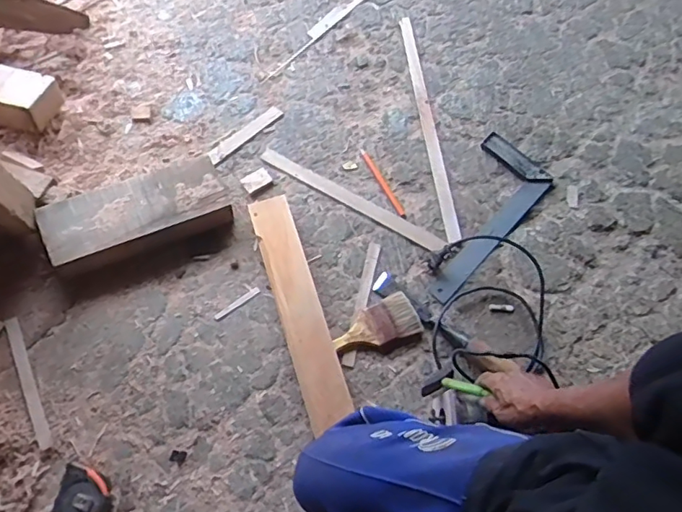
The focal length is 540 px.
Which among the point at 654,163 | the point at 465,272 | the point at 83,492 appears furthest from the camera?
the point at 654,163

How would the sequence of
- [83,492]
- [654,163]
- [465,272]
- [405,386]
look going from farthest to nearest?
1. [654,163]
2. [465,272]
3. [405,386]
4. [83,492]

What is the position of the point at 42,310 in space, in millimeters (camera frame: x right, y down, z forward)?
(-505, 92, 910)

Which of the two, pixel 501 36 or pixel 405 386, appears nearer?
pixel 405 386

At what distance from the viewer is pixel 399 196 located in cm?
103.2

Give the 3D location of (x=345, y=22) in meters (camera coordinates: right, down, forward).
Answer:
(0.010, -0.521, 1.203)

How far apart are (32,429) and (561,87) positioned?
1174 millimetres

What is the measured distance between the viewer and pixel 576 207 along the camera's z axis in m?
1.045

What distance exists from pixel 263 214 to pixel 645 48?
957 millimetres

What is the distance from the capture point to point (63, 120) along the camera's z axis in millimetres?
1041

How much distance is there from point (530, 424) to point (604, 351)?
0.340 meters

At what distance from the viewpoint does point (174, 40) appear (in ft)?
3.787

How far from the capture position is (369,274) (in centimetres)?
96.4

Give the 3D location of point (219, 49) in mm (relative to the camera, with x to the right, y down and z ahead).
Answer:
(-261, -442, 1158)

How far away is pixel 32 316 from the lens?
901 millimetres

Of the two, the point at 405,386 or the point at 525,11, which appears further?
the point at 525,11

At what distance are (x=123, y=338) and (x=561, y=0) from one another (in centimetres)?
118.8

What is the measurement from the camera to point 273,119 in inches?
43.23

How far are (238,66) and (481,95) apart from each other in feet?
1.697

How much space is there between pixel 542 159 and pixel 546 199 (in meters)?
0.092

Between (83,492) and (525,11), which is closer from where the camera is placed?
(83,492)

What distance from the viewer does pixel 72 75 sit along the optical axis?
108.1cm

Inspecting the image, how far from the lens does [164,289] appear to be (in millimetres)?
944
